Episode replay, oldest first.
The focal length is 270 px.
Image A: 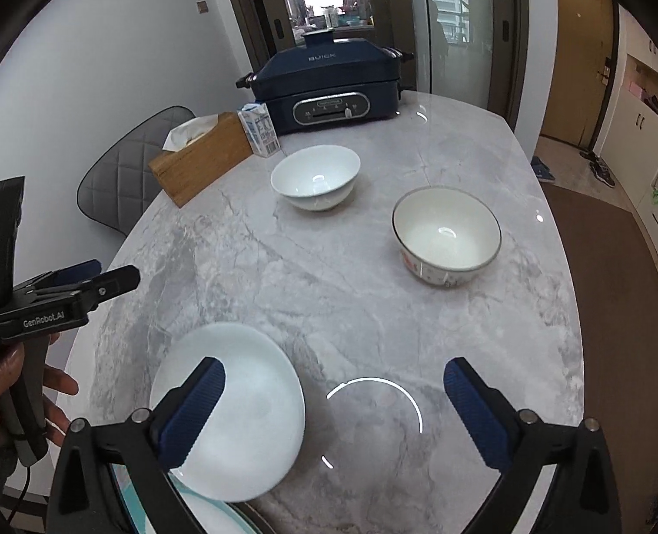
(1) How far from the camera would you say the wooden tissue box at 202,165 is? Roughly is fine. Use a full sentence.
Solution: The camera is separated from the wooden tissue box at 202,165 by 452 mm.
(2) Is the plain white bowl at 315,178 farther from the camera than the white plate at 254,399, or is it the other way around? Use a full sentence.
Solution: Between the plain white bowl at 315,178 and the white plate at 254,399, the more distant from the lens is the plain white bowl.
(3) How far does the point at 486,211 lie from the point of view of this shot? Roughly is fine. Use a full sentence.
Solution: The distance between the lens and the point at 486,211 is 247 mm.
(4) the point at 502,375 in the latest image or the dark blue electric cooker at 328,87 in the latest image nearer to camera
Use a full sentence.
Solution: Of the dark blue electric cooker at 328,87 in the latest image and the point at 502,375 in the latest image, the one nearer the lens is the point at 502,375 in the latest image.
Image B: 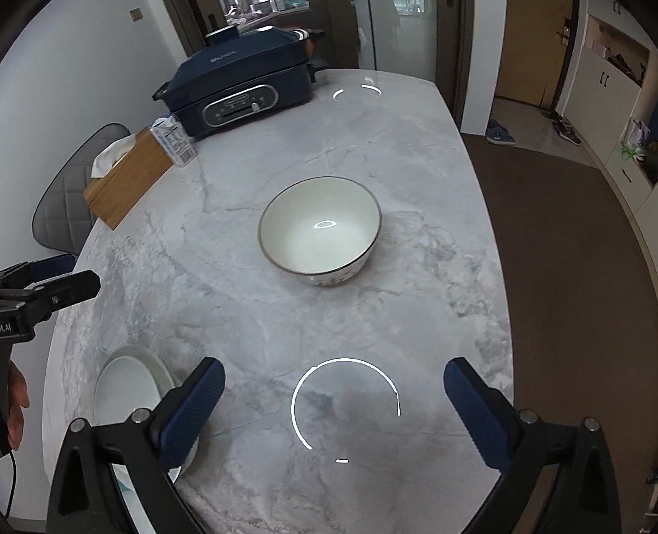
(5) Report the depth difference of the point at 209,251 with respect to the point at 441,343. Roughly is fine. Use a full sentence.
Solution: The point at 209,251 sits deeper in the scene than the point at 441,343, by 101 mm.
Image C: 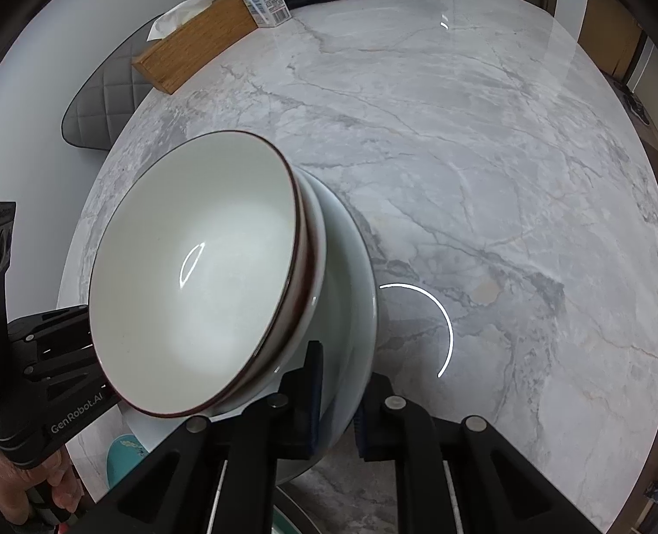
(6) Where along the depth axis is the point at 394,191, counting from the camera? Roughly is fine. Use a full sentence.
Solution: In camera coordinates, the point at 394,191 has a depth of 162 mm.
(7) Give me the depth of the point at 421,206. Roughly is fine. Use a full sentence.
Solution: The point at 421,206 appears at a camera distance of 155 mm.
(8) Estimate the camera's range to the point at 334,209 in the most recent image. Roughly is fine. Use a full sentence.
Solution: The point at 334,209 in the most recent image sits 106 mm from the camera.
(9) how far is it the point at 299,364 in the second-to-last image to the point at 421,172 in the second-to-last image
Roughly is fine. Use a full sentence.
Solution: The point at 299,364 in the second-to-last image and the point at 421,172 in the second-to-last image sit about 292 mm from each other.
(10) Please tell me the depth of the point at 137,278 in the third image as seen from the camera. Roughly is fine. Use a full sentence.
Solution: The distance from the camera to the point at 137,278 in the third image is 118 mm.
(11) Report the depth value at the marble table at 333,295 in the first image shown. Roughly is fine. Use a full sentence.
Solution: From the lens, the marble table at 333,295 in the first image shown is about 292 mm away.
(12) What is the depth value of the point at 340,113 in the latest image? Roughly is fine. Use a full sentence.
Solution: Seen from the camera, the point at 340,113 in the latest image lies at a depth of 193 mm.
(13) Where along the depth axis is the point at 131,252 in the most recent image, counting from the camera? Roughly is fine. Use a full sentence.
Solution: The point at 131,252 in the most recent image appears at a camera distance of 114 mm.
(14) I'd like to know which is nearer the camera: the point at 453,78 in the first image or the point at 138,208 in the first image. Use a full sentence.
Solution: Of the point at 453,78 in the first image and the point at 138,208 in the first image, nearest the camera position is the point at 138,208 in the first image.
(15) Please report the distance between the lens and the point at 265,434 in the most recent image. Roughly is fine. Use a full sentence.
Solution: From where the picture was taken, the point at 265,434 in the most recent image is about 61 mm away.
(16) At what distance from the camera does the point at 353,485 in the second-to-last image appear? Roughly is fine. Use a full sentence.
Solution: The range from the camera to the point at 353,485 in the second-to-last image is 176 mm.
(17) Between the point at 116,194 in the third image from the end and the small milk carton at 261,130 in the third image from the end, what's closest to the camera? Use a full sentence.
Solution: Checking the point at 116,194 in the third image from the end against the small milk carton at 261,130 in the third image from the end, the one with less depth is the small milk carton at 261,130 in the third image from the end.
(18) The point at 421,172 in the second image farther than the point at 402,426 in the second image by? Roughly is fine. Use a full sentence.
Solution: Along the viewing axis, the point at 421,172 in the second image lies beyond the point at 402,426 in the second image by 142 mm.
